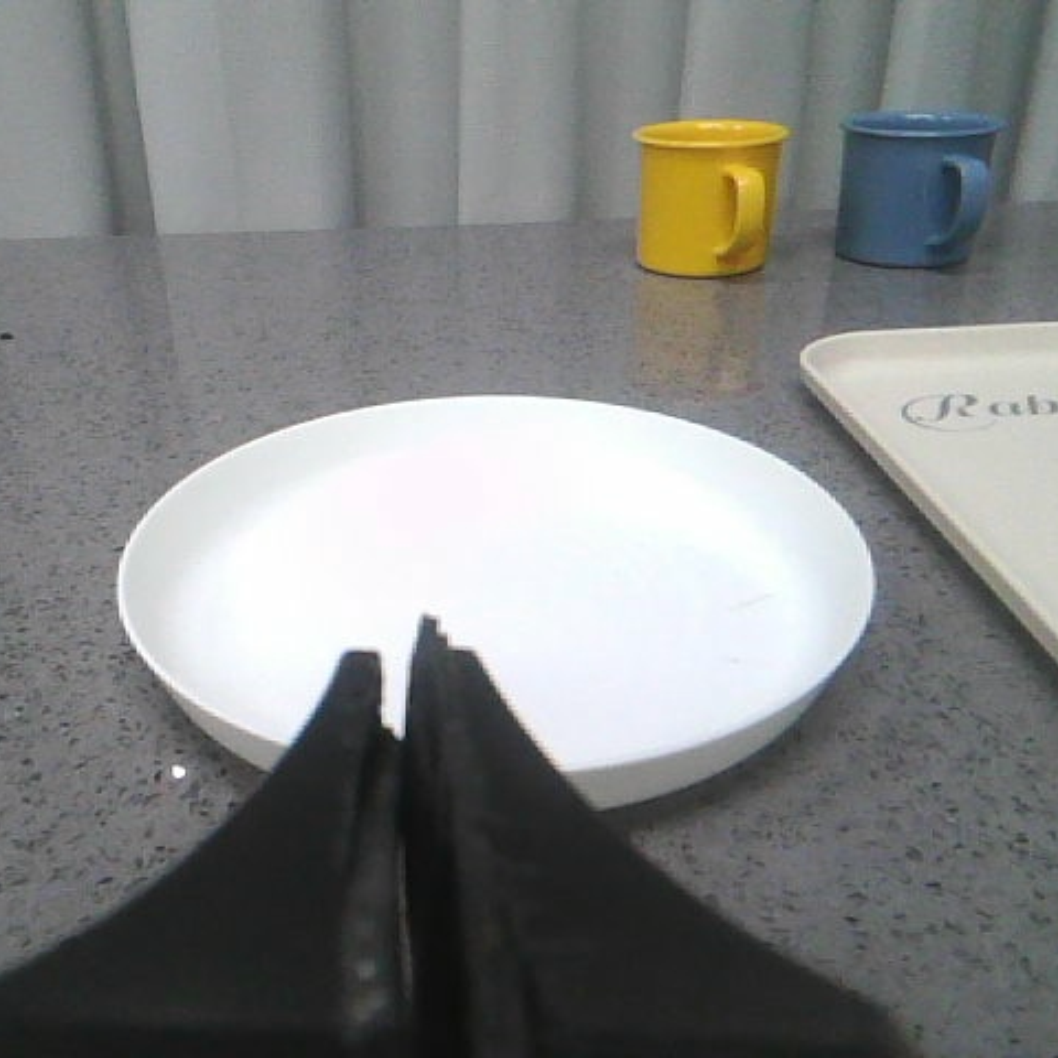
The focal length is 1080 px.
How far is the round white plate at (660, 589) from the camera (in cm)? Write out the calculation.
Actual size: about 17.7 cm
Edges: (126, 549), (859, 634)
Size in pixels = sqrt((859 - 126)^2 + (634 - 549)^2) = 738 px
Distance from the camera = focal length * actual size / size in pixels = 1080 * 17.7 / 738 = 25.9 cm
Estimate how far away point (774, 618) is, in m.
0.27
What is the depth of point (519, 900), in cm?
7.0
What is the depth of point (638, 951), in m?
0.07
